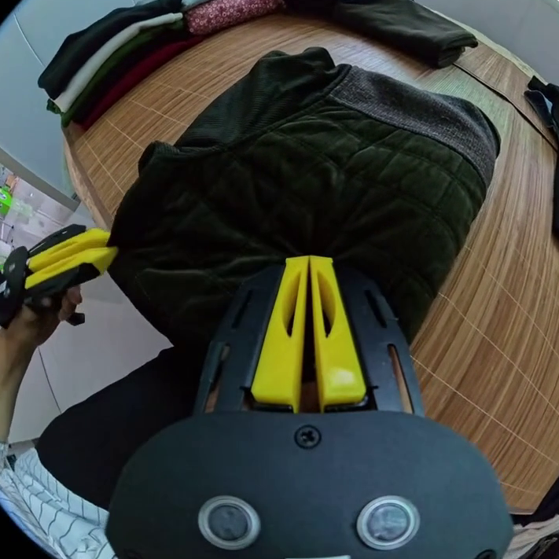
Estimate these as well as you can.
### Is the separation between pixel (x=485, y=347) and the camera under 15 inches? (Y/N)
Y.

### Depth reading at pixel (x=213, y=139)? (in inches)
I'd estimate 8.5 inches.

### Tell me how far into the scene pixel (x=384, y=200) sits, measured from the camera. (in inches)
About 6.3 inches from the camera.

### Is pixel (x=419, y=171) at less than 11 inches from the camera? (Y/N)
Y.

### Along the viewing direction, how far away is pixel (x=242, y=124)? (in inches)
8.5 inches.

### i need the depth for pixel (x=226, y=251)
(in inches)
Estimated at 7.5 inches.

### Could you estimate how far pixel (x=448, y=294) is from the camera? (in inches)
Close to 8.4 inches.

